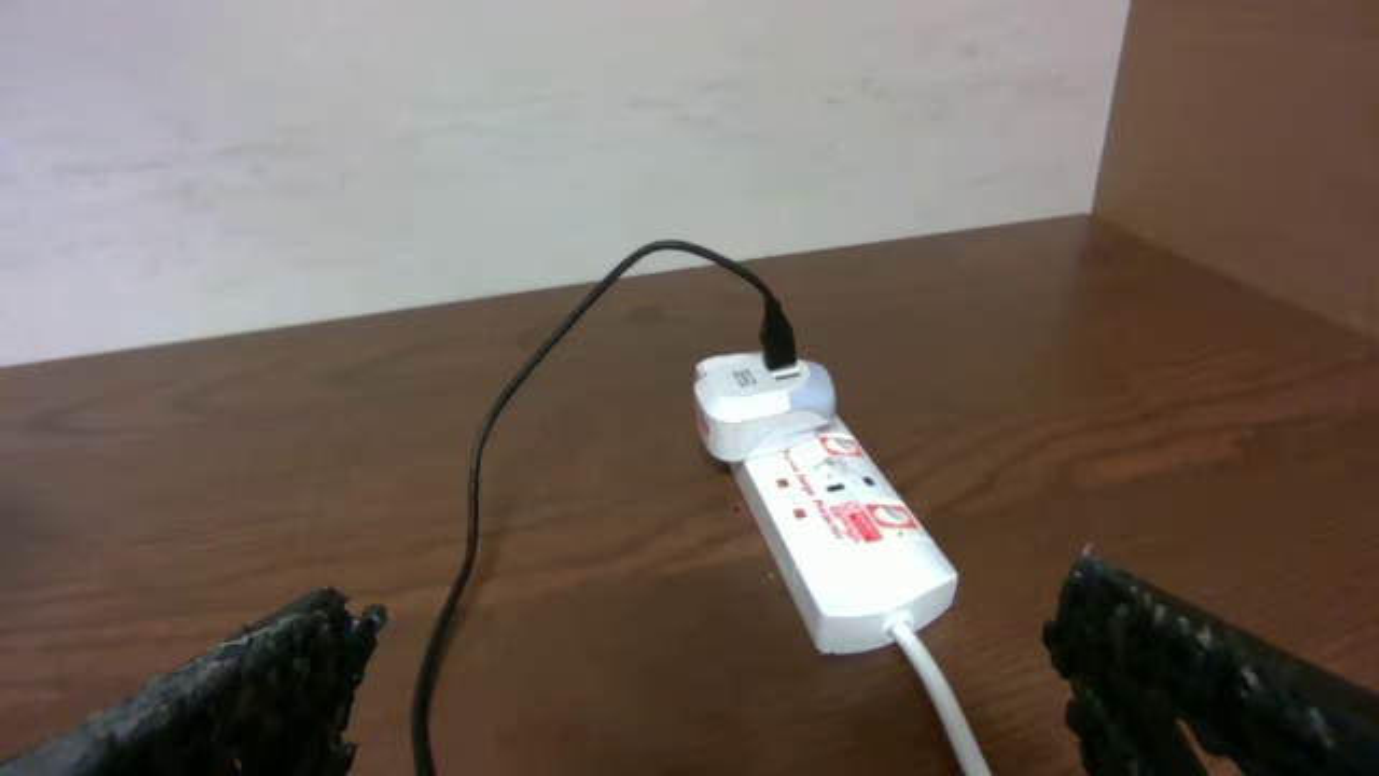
Please check if the white adapter at x=763, y=408's width goes beyond 10cm. Yes or no?
Answer: no
